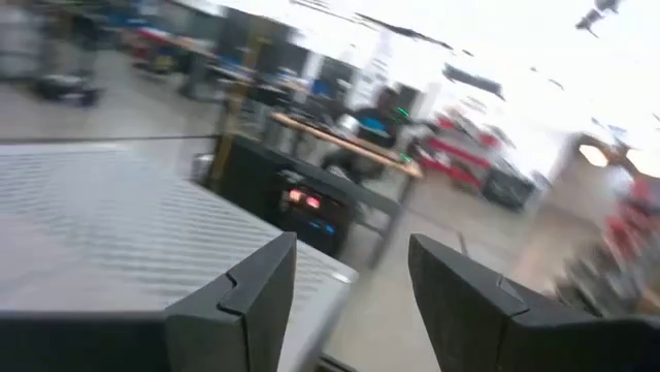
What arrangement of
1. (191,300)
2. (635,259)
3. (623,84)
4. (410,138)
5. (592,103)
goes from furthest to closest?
(592,103) > (623,84) > (410,138) > (635,259) > (191,300)

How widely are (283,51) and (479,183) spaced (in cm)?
322.1

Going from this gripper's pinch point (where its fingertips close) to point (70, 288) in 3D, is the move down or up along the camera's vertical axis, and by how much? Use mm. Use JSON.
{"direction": "down", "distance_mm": 36}

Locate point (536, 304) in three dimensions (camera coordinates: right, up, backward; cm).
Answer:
(4.0, -2.2, -6.3)

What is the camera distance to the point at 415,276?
0.328 ft

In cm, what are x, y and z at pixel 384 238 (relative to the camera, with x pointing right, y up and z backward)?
(46.5, -39.9, -269.2)

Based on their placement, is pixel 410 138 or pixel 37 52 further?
pixel 37 52

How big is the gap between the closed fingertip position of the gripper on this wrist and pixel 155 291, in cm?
15.1

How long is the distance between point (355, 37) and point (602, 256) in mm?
3278

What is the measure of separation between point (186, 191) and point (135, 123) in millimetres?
3889

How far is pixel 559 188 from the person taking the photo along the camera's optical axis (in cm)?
452.6

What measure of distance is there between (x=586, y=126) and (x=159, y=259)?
5340mm

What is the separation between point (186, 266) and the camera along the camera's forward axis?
23.3cm

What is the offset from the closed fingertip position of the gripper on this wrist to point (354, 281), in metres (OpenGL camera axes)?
(0.016, -0.068, -0.201)

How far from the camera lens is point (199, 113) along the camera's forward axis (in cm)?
470.9

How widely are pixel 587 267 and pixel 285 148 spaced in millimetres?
2643

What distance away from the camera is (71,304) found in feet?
0.562

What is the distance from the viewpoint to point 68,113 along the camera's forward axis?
320.6cm

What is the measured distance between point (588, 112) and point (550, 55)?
0.920 meters

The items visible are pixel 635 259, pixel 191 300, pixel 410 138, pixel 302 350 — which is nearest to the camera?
pixel 191 300

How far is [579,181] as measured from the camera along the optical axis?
4.450 meters

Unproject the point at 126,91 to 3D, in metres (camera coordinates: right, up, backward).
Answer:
(-2.806, 1.358, -4.687)

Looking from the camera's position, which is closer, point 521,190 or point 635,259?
point 635,259

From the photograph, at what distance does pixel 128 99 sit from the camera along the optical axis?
4402 mm

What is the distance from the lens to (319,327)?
0.746ft

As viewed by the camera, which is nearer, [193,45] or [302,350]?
[302,350]

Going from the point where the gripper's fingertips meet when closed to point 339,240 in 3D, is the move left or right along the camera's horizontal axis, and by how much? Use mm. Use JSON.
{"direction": "right", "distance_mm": 90}
